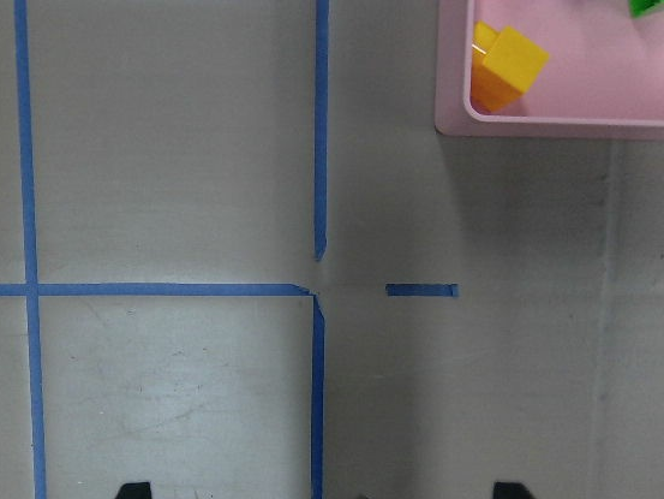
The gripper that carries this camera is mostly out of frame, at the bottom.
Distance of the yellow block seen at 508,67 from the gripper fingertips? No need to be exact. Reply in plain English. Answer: Estimated at 0.34 metres.
